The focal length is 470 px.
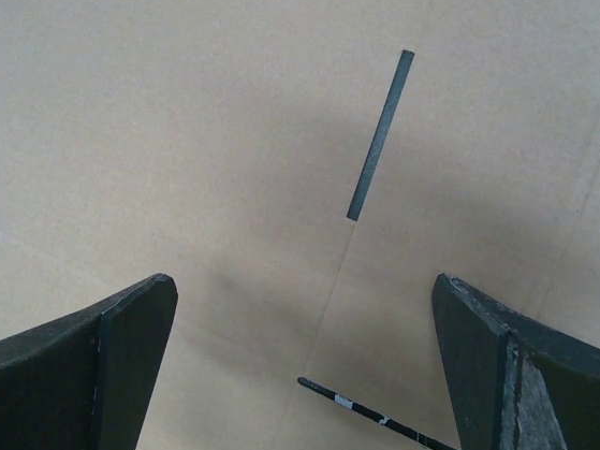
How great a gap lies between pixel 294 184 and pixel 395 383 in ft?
0.255

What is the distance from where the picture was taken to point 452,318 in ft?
0.413

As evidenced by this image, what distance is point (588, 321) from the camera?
0.136 metres

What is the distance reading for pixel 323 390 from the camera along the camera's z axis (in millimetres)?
165

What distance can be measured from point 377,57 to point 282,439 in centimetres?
14.1

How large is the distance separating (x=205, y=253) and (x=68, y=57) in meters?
0.105

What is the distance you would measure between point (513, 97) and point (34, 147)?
195mm

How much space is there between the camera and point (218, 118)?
0.178m

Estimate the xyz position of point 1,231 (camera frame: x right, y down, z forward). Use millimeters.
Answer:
(-135, 3, 217)

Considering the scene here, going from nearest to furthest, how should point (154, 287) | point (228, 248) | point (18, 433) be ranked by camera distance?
1. point (18, 433)
2. point (154, 287)
3. point (228, 248)

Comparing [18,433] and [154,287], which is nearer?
[18,433]

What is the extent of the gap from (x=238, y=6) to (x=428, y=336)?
0.137 meters

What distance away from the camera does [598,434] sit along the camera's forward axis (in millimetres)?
59

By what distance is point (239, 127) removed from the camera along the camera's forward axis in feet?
0.574

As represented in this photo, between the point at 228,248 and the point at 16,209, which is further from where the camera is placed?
the point at 16,209

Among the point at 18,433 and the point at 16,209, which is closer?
the point at 18,433

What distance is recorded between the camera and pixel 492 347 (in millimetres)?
97

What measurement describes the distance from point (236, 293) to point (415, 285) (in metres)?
0.067

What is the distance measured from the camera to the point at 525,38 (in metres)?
0.141

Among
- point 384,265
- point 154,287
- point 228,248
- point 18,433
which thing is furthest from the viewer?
point 228,248

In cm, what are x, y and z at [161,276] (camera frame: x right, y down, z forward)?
(-4.2, 1.6, 14.5)

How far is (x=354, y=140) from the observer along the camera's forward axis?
0.525 feet

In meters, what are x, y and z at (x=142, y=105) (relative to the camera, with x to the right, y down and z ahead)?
(-0.063, -0.048, 0.190)
